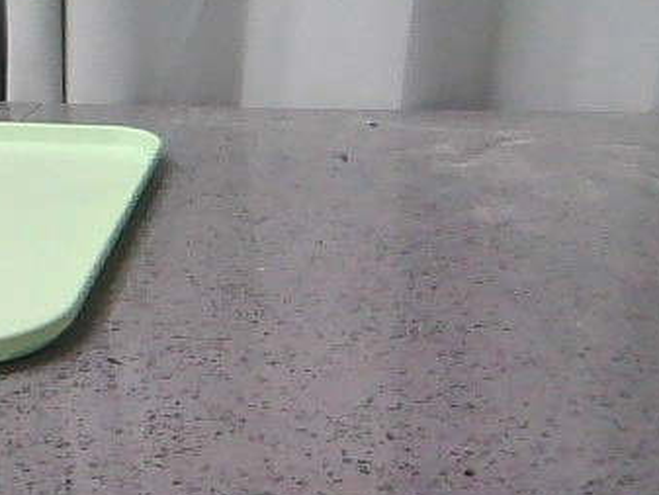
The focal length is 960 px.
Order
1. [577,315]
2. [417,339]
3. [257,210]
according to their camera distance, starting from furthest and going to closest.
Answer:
[257,210]
[577,315]
[417,339]

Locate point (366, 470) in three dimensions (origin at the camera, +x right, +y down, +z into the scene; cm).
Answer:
(1.1, 6.3, 27.0)

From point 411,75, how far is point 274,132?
11.4cm

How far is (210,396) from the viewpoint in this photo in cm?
30.3

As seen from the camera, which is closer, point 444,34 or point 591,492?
point 591,492

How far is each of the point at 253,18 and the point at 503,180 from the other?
223 mm

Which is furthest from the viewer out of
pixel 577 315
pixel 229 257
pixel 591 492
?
pixel 229 257

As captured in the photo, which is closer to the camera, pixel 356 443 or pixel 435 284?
pixel 356 443

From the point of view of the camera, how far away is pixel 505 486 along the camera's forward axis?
267mm

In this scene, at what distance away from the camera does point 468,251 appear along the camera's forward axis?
42.6 centimetres

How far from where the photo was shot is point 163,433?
281 millimetres

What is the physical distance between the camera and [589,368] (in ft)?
1.085

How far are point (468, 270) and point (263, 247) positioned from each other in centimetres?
8.8

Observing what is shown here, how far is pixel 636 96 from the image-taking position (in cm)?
66.1

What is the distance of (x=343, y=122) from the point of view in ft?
2.018

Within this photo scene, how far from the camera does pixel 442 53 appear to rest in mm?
657

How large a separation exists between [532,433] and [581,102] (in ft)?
1.366

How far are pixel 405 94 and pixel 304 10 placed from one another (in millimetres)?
87

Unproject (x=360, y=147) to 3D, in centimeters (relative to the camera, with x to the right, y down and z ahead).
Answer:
(1.8, -5.7, 56.6)

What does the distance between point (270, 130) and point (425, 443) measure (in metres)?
0.345

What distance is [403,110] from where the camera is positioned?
2.112 feet

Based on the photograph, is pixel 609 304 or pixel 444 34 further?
pixel 444 34

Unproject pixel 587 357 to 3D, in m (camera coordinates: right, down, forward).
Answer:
(0.087, 0.038, 0.338)
